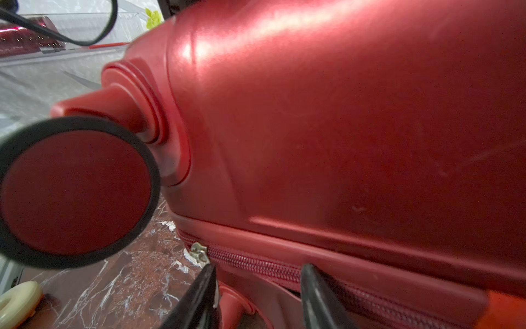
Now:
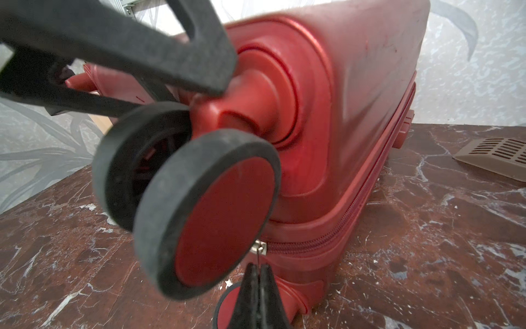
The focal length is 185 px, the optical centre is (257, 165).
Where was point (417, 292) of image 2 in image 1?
out of view
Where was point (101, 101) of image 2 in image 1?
moved
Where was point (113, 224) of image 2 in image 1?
[189, 260]
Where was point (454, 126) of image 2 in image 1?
out of view
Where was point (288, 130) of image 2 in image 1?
moved
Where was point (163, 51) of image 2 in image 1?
moved
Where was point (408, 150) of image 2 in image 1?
out of view
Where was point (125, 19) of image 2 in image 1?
moved
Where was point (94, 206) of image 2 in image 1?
[174, 226]
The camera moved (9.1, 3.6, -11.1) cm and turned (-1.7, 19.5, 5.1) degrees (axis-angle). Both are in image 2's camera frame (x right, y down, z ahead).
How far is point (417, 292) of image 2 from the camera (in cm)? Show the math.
Same point in image 1: out of view, so can't triangulate
Estimated depth ≈ 19.8 cm
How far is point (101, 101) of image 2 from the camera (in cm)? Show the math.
Same point in image 1: it moved, so can't triangulate
Estimated depth ≈ 10.4 cm
